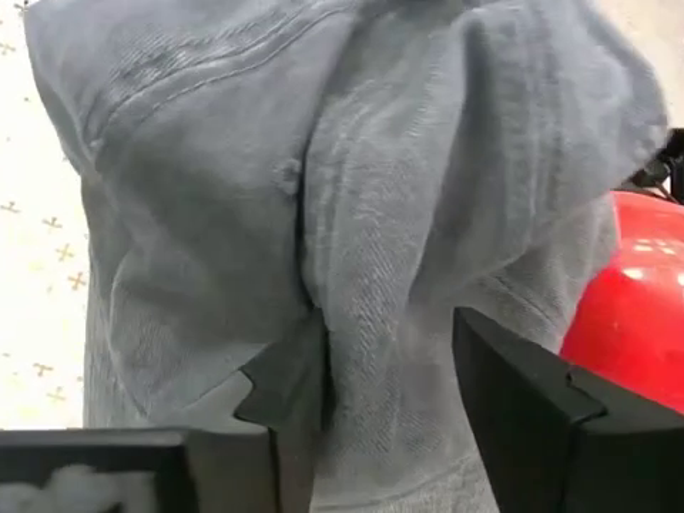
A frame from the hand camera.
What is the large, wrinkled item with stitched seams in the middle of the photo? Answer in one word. Garment
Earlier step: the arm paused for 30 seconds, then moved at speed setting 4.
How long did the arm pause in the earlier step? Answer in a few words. 30 seconds.
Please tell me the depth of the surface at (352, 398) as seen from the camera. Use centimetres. 9.3 centimeters, roughly.
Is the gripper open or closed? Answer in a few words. It is open.
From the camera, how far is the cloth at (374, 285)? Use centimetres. Looks like 9.1 centimeters.
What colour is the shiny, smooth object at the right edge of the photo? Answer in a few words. Bright red.
